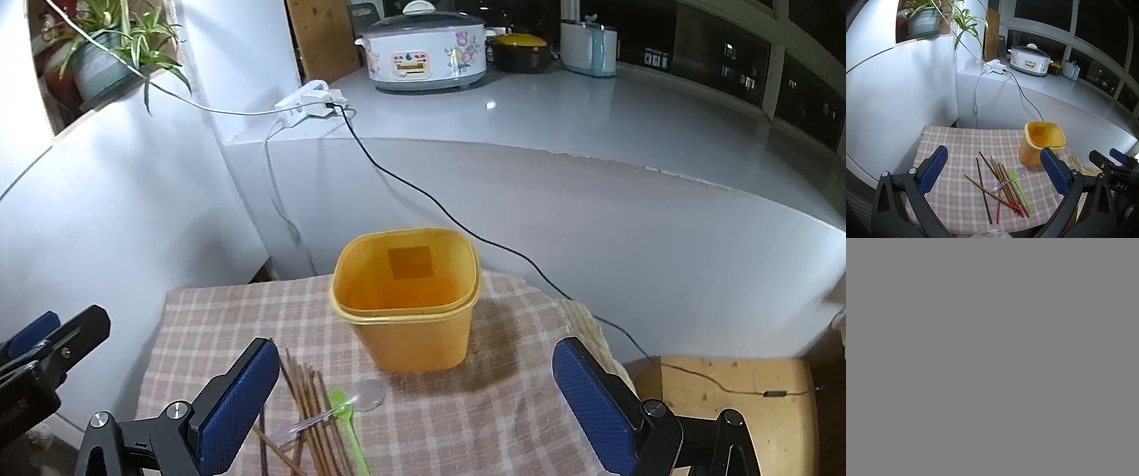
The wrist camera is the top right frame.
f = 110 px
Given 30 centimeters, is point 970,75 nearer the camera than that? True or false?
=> false
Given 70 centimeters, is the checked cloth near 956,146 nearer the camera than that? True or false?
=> true
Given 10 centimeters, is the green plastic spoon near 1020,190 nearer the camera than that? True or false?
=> false
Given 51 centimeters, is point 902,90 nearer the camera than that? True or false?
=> true
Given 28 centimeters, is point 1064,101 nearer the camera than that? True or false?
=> false
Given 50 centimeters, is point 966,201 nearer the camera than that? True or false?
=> true
